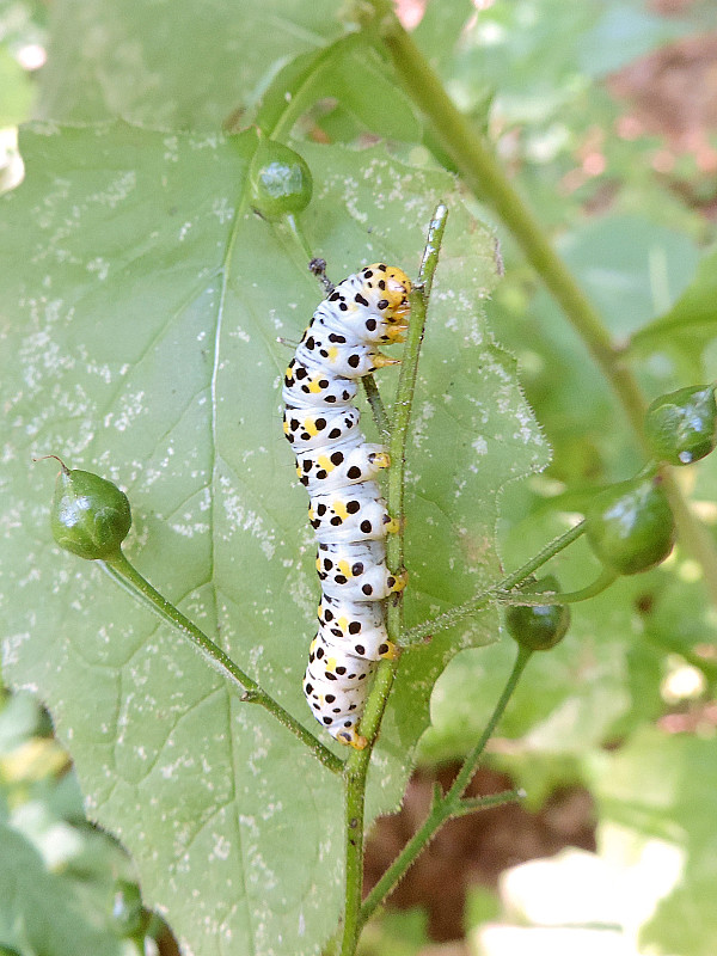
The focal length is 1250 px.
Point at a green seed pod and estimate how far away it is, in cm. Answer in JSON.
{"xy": [89, 515], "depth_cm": 10.0}
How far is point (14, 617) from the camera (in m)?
0.115
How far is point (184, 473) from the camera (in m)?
0.114
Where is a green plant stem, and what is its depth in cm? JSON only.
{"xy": [446, 801], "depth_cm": 10.4}
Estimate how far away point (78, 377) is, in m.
0.118
